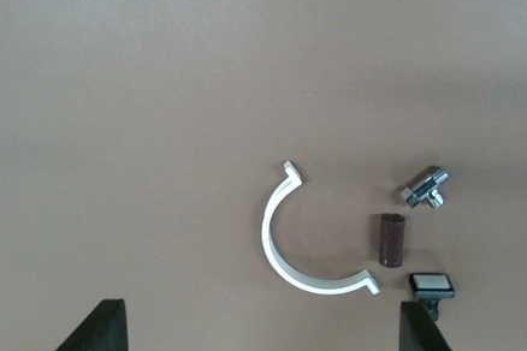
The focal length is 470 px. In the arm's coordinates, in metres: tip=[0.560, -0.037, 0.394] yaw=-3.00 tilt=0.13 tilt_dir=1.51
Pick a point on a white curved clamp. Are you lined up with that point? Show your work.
White curved clamp: pixel (362, 279)
Where the gripper would land: (292, 132)
Error right in the image ≈ 0.085 m
Error up in the image ≈ -0.186 m
Image right, in the arm's axes = (cos(yaw), sin(yaw)) = (cos(-3.00), sin(-3.00)) = (-0.990, -0.141)
Image up, in the arm's axes = (-sin(yaw), cos(yaw)) = (0.141, -0.990)
Move = error right × image right + error up × image up = 0.085 × (-0.990, -0.141) + (-0.186) × (0.141, -0.990) = (-0.110, 0.172) m
Goal = tip + move = (0.560, -0.037) + (-0.110, 0.172) = (0.450, 0.135) m
Length of the move = √((-0.110)² + 0.172²) = 0.204 m
Lined up (within 0.02 m)? 0.204 ≥ 0.02, so no
